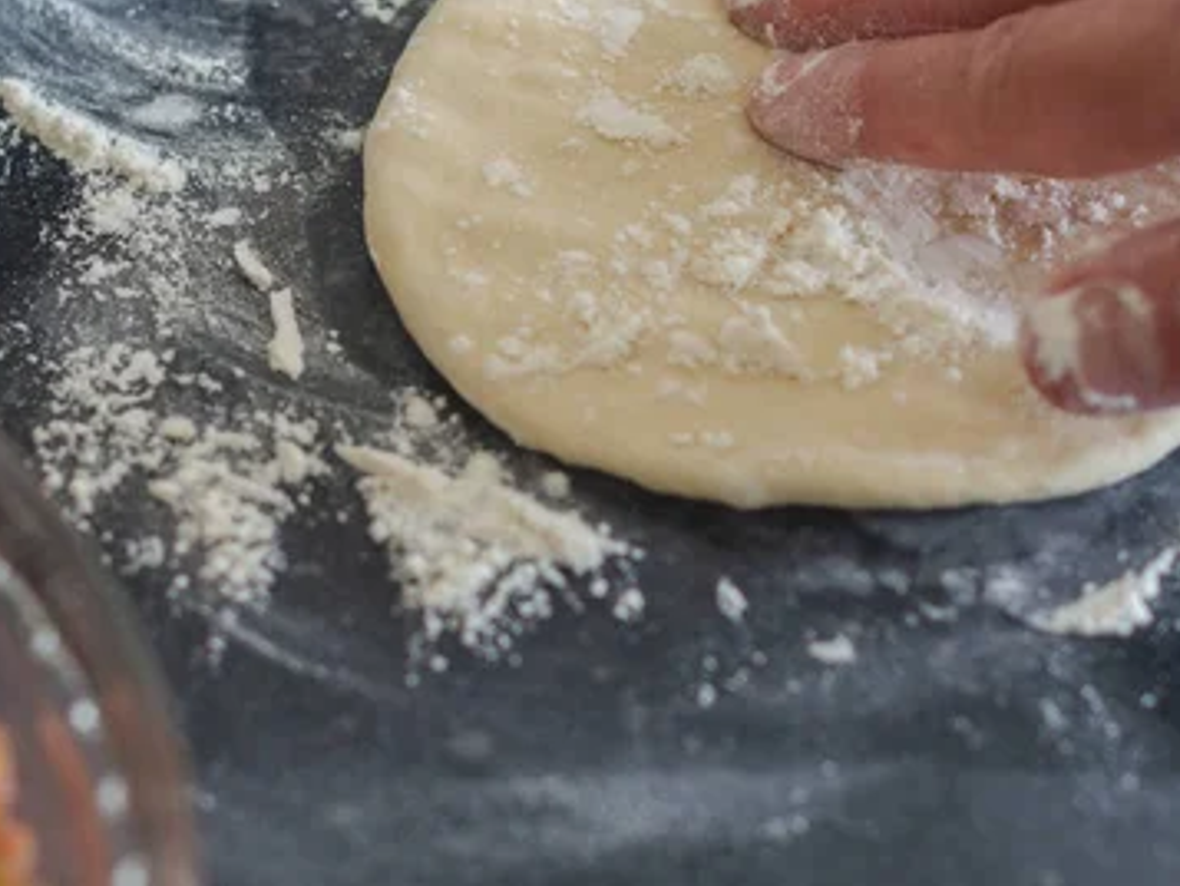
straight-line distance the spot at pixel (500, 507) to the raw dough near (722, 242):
5.5 cm
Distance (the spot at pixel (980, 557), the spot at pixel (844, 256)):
5.0 cm
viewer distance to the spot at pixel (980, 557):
41.4 cm
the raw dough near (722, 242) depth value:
43.6 cm
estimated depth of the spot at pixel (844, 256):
43.2 cm
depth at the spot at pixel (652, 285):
43.2 cm
